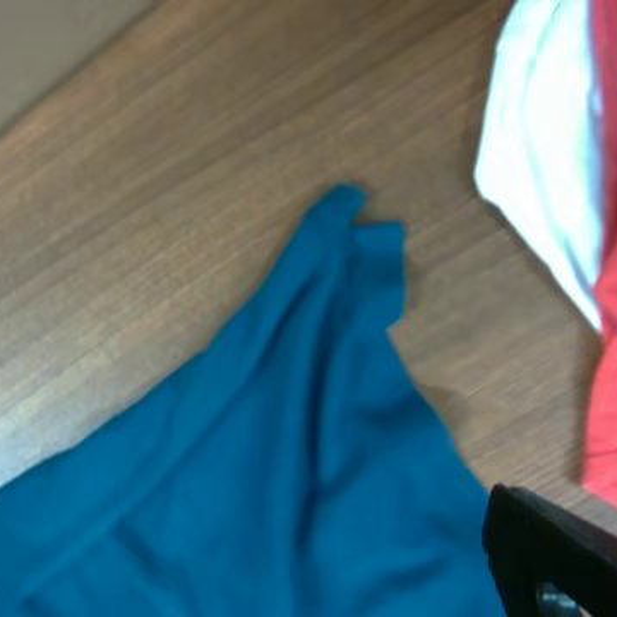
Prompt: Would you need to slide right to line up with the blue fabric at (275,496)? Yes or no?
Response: Yes.

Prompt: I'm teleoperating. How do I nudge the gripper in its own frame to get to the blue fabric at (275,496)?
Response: 1.0 in to the right, then 6.3 in down, then 6.8 in forward.

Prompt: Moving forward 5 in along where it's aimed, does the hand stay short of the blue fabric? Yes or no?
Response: Yes.

